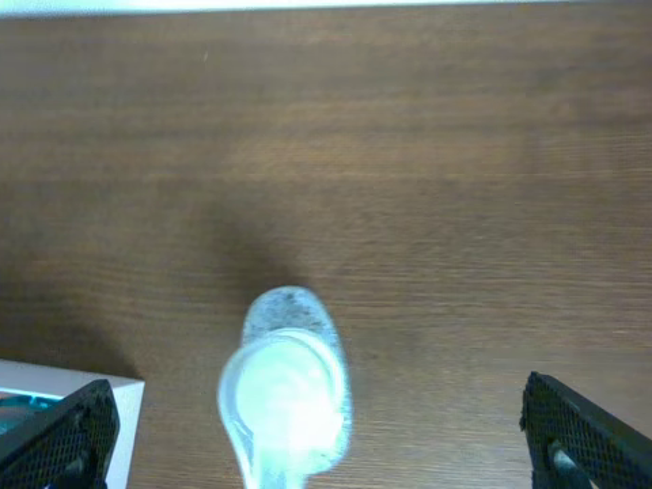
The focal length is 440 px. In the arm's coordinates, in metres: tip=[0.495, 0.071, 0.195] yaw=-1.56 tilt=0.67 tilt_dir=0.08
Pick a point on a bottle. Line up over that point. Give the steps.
Bottle: at (285, 387)
Going straight down, the gripper lands at: (311, 390)
Error right in the picture ≈ -0.008 m
Error up in the picture ≈ 0.001 m
Picture right, in the arm's axes = (cos(yaw), sin(yaw)) = (cos(-1.56), sin(-1.56)) = (0.011, -1.000)
Picture up, in the arm's axes = (-sin(yaw), cos(yaw)) = (1.000, 0.011)
Move = error right × picture right + error up × picture up = -0.008 × (0.011, -1.000) + 0.001 × (1.000, 0.011) = (0.001, 0.008) m
Goal = tip + move = (0.495, 0.071) + (0.001, 0.008) = (0.496, 0.079) m
Length of the move = √(0.001² + 0.008²) = 0.008 m
Lined up already (within 0.02 m)? 0.008 < 0.02, so yes
